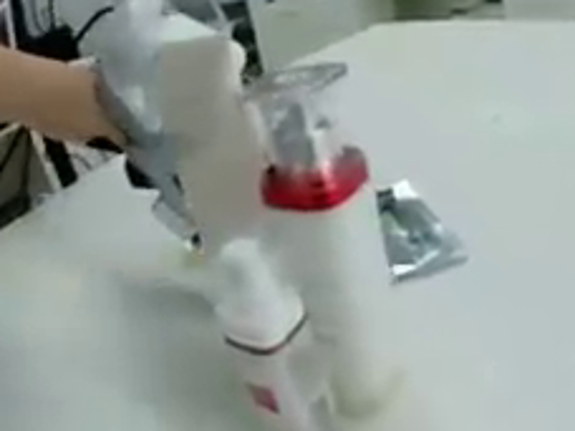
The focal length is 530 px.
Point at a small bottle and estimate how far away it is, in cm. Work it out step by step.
Location: (281, 361)
Edge pixels: (238, 367), (311, 340)
Size in the image = sqrt((311 - 238)^2 + (367 - 340)^2) = 78 px
True size ≈ 3.1 cm
Depth = focal length * true size / size in the image = 530 * 3.1 / 78 = 21.1 cm
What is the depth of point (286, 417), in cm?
21.3
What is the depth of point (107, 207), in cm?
56.2
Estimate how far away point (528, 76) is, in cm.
65.4
